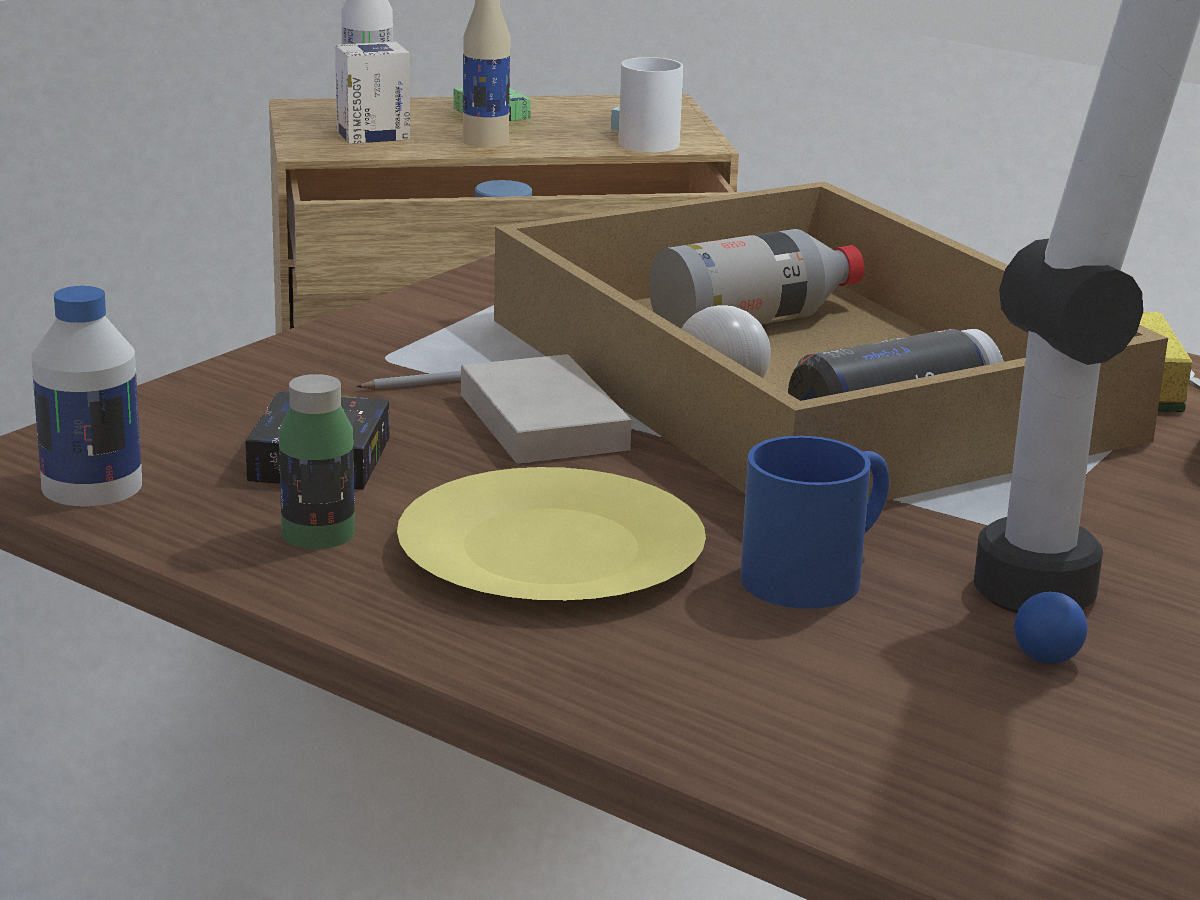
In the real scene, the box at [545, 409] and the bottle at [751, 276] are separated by 0.8 feet, point to point.
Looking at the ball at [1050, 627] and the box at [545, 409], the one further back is the box.
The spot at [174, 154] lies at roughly 16.7 feet from the camera.
